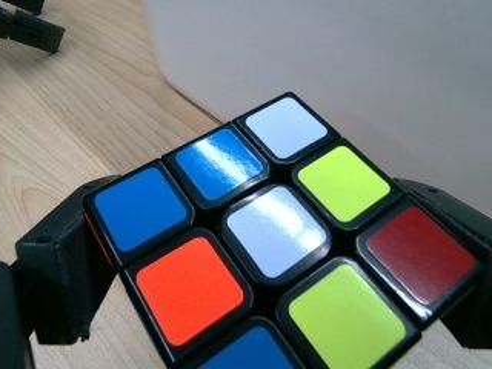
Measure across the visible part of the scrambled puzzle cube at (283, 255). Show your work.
Real size ≈ 6.0 cm
Endpoints: (146, 326), (403, 194)
Size in pixels = √((403 − 146)² + (326 − 194)²) = 289 px
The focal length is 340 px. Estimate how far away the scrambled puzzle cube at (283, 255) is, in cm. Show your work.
Distance = focal length × real size / size in pixels = 340 × 6.0 / 289 = 7.1 cm
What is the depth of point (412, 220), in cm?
7.0
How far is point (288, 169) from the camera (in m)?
0.079
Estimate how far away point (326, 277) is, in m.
0.064
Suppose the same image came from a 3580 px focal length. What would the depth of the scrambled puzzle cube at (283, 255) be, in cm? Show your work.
Distance = focal length × real size / size in pixels = 3580 × 6.0 / 289 = 74.3 cm
